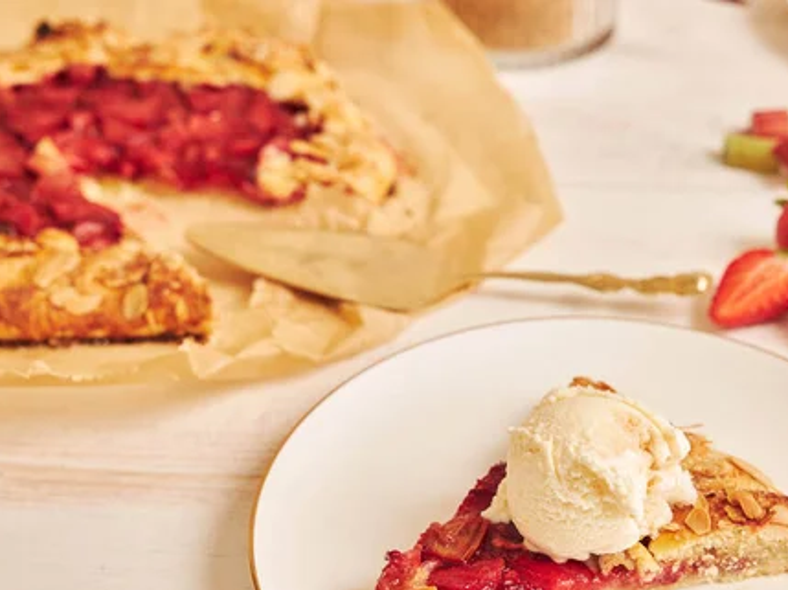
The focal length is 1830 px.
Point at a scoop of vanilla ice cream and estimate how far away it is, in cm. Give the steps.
Pixel: (590, 475)
Edge pixels: (484, 513), (687, 447)
Size in pixels = sqrt((687 - 484)**2 + (513 - 447)**2) = 213 px
Real size ~ 6.1 cm
Depth = focal length * real size / size in pixels = 1830 * 6.1 / 213 = 52.4 cm
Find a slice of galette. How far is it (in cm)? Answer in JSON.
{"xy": [542, 585], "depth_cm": 51.6}
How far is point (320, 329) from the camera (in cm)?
64.1
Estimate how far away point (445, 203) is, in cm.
70.9
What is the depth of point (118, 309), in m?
0.636
